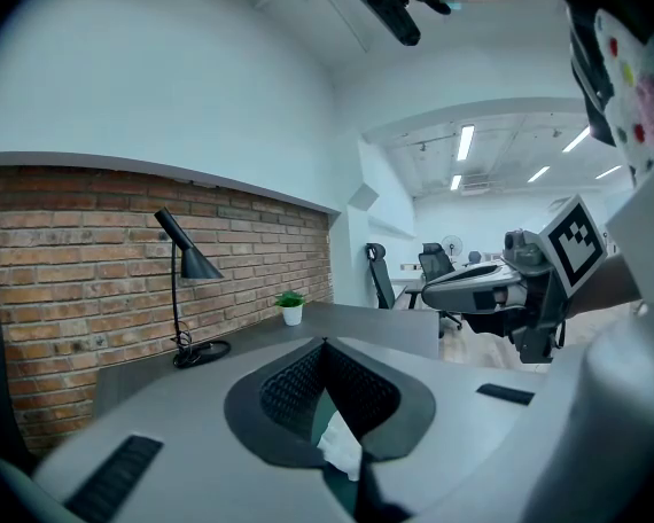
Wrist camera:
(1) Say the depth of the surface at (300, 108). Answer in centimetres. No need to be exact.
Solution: 99
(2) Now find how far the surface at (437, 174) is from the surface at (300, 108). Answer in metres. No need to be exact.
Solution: 5.14
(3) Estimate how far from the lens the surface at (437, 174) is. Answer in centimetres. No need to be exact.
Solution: 436
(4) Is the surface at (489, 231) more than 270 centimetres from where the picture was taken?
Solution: Yes.
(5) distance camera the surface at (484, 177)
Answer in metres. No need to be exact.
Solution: 4.06
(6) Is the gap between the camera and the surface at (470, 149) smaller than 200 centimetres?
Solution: No.
